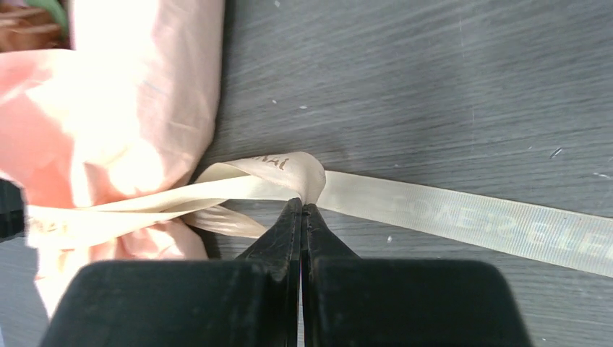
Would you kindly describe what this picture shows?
A black two-fingered gripper is at a folded part of a pale cream ribbon-like strip on a dark wood-grain surface, with glossy pink wrapping material on the left and something brownish and green in the top left corner.
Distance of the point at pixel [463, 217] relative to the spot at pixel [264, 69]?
approx. 5.7 inches
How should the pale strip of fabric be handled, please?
Grip it gently and move it slowly so that it doesn't snag or pull on whatever it is attached to.
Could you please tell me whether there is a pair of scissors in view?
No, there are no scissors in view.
